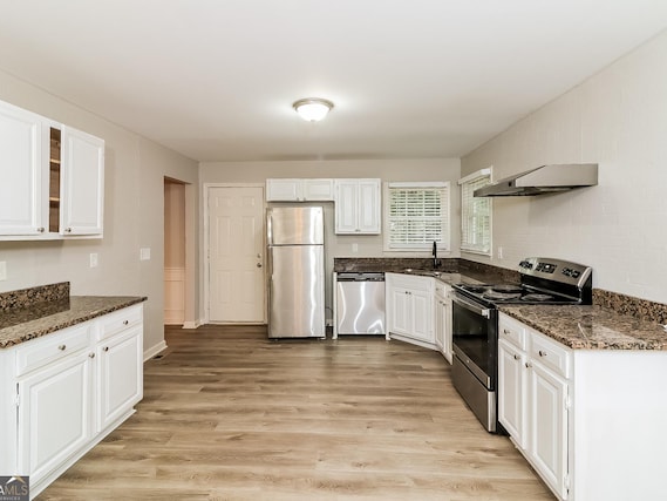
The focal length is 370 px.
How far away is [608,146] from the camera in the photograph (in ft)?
7.67

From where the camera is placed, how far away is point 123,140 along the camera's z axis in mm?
3590

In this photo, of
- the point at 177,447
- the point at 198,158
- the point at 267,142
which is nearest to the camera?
the point at 177,447

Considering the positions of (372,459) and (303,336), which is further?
(303,336)

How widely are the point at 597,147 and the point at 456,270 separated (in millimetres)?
2775

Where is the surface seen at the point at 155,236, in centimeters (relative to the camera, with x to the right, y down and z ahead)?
(-204, -16, 420)

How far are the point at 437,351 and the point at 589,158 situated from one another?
2474 millimetres

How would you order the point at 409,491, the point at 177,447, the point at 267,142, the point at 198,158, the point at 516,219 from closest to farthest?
the point at 409,491
the point at 177,447
the point at 516,219
the point at 267,142
the point at 198,158

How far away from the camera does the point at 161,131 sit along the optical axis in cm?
375

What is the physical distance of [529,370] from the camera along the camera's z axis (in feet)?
6.76

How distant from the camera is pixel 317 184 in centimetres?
501

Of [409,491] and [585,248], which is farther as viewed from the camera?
[585,248]

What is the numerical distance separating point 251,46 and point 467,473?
8.89 feet

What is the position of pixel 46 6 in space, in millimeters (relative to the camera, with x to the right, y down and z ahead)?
(-1340, -1137, 1706)

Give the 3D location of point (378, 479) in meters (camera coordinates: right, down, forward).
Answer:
(0.25, 1.27, 2.05)

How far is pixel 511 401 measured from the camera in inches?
89.6

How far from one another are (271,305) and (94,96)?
9.38 feet

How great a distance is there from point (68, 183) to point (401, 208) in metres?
3.91

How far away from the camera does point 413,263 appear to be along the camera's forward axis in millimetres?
5240

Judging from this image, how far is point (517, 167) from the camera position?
140 inches

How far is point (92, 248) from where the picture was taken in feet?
10.4

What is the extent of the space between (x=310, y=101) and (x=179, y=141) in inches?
77.5

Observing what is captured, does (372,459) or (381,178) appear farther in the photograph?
(381,178)
